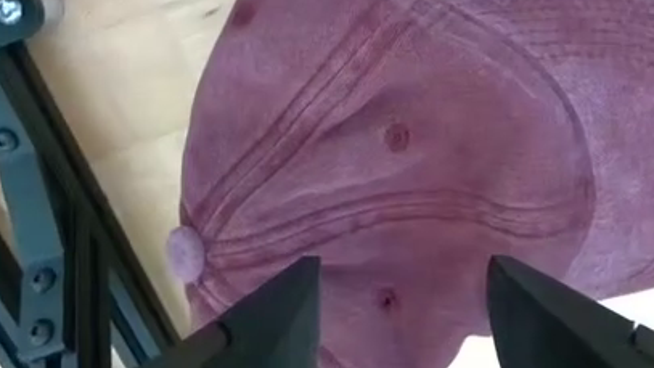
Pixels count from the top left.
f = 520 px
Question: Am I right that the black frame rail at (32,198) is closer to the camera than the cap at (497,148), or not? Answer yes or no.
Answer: No.

